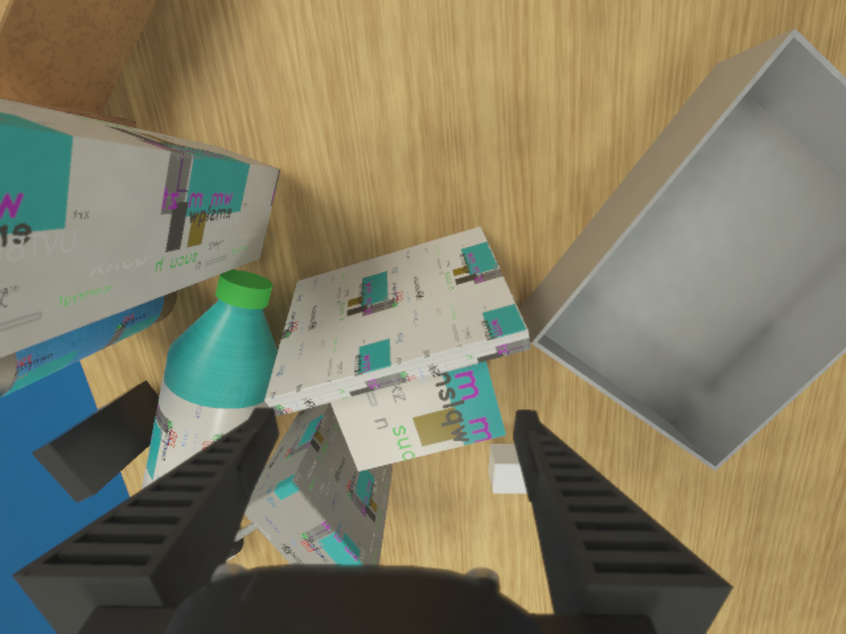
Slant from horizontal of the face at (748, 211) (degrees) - 0 deg
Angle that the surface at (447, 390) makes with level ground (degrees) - 0 deg
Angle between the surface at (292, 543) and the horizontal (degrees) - 0 deg
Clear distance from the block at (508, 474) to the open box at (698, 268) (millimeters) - 76 millimetres
